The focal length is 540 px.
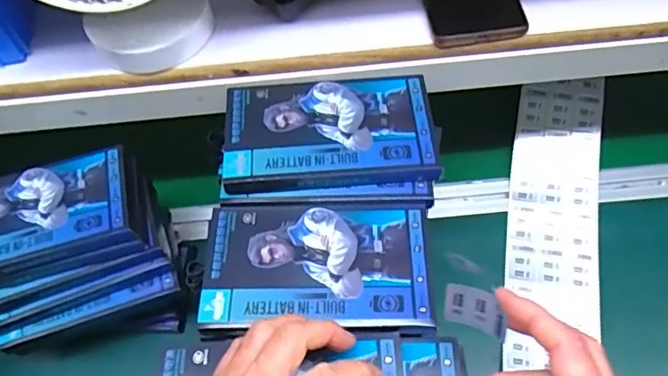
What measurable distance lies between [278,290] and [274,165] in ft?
0.30

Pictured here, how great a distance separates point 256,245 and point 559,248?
350mm

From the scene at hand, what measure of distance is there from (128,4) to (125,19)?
0.07 m

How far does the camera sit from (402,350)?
373 mm

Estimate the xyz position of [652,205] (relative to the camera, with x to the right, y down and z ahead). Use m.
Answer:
(0.360, 0.020, 0.604)

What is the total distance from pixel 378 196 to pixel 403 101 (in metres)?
0.08

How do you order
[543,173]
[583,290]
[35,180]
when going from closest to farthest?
[35,180] < [583,290] < [543,173]

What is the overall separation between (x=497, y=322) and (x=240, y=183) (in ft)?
0.67

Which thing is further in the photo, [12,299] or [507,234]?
[507,234]

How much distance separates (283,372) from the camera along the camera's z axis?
0.30 m

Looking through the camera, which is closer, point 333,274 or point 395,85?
point 333,274

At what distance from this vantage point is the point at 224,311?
0.37 m

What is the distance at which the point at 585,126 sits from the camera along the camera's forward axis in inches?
24.18

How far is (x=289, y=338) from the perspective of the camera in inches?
11.93

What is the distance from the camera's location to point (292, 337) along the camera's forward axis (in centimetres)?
30.4

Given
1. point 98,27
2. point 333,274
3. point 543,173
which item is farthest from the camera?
point 543,173

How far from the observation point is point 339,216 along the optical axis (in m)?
0.41

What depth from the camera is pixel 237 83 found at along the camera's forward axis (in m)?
0.44

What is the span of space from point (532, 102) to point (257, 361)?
18.39 inches

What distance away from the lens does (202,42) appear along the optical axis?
0.45 m

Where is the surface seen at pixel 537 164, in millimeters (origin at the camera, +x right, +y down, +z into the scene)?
(233, -27, 612)

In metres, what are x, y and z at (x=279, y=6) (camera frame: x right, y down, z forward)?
(-0.044, -0.145, 0.429)
